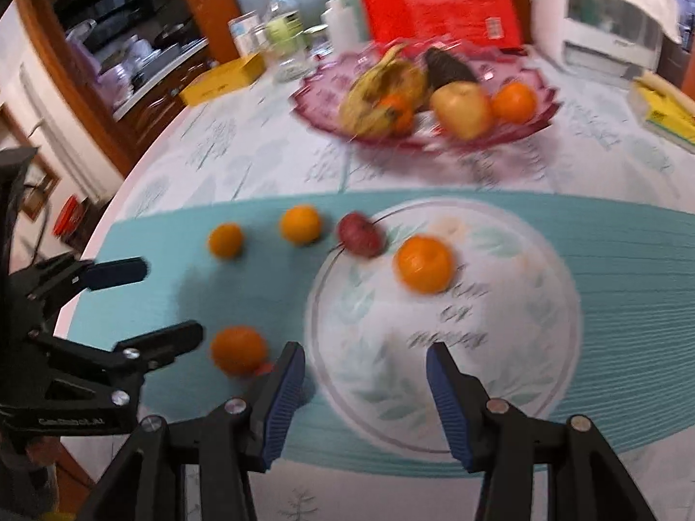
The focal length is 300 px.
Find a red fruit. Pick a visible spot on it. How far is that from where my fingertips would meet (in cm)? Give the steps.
Where the fingertips would meet: pixel (367, 352), depth ≈ 12.9 cm
Red fruit: pixel (360, 235), depth ≈ 21.0 cm
Ahead = object depth - fingertip depth = 21.0 - 12.9 = 8.1 cm
Right of the fingertips ≈ -0.4 cm
Down from the fingertips ≈ -6.2 cm
Straight-line distance = √(ahead² + right² + down²) = √(8.1² + (-0.4)² + (-6.2)²) = 10.2 cm
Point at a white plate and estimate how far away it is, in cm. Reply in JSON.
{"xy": [524, 374], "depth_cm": 16.6}
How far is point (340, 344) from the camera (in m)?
0.200
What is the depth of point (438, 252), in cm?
18.5
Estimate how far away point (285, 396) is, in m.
0.090
